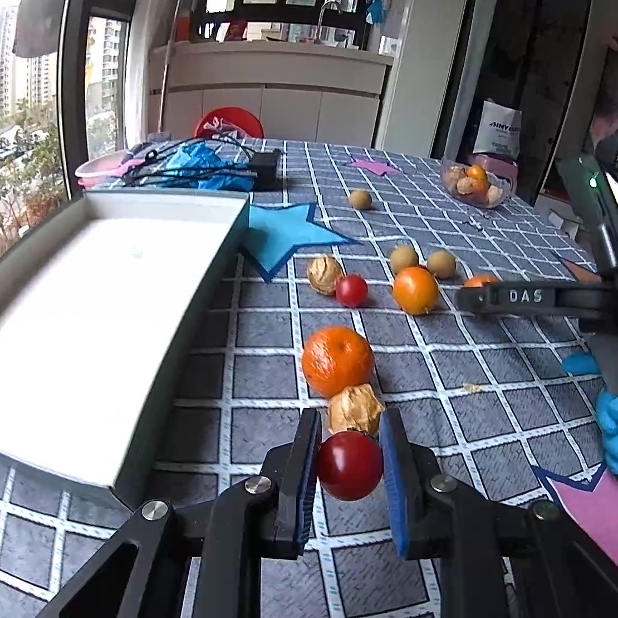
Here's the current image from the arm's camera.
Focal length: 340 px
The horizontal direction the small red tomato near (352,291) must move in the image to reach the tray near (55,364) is left.
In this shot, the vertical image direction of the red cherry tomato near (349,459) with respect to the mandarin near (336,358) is down.
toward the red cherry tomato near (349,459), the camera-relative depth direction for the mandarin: closer
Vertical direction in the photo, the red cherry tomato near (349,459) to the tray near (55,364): up.
